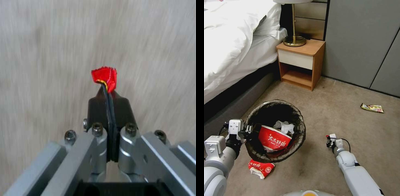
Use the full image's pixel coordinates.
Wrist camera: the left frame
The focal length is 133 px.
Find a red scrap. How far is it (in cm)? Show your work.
Pixel: (105, 77)
Edge pixels: (92, 79), (116, 80)
Apparent size = sqrt((116 - 92)^2 + (80 - 79)^2) = 24 px
Actual size: about 2.4 cm
Distance from the camera = focal length * actual size / apparent size = 133 * 2.4 / 24 = 13.3 cm
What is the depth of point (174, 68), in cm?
18.2
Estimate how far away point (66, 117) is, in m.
0.156
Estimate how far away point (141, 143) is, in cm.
8.2
